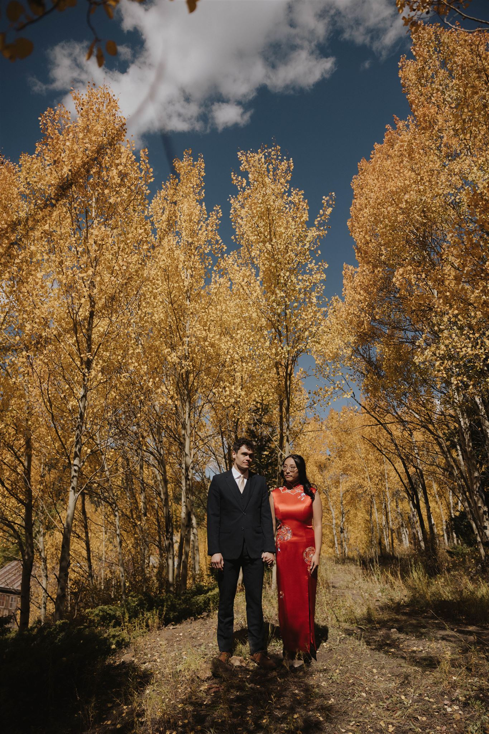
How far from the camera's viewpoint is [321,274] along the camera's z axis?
6773 millimetres

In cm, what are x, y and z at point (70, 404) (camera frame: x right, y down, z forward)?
(-259, 56, 570)

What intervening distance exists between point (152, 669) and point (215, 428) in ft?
24.6

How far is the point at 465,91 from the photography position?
663 centimetres

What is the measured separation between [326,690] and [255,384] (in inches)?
245

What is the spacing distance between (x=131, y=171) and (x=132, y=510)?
8273 mm

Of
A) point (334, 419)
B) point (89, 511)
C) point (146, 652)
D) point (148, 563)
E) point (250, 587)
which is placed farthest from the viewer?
point (334, 419)

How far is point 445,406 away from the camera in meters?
7.38

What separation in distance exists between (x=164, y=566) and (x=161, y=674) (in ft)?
28.1

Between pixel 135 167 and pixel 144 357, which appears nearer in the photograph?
pixel 135 167

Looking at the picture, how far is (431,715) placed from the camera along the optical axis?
2.27 m

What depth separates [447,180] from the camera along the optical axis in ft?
23.4

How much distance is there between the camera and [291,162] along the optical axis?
24.1 feet

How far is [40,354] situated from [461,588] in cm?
741

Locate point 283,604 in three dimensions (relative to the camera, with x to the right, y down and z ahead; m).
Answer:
(0.33, 2.01, 3.24)

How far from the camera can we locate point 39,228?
17.2ft

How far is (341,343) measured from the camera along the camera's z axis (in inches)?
322

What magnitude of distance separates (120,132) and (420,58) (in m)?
7.51

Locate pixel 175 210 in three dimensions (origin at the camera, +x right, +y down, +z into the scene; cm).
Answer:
(-165, -372, 911)

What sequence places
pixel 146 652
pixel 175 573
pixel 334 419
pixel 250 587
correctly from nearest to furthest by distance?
pixel 250 587
pixel 146 652
pixel 175 573
pixel 334 419

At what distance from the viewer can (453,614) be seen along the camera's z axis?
4602mm

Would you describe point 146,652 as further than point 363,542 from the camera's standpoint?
No
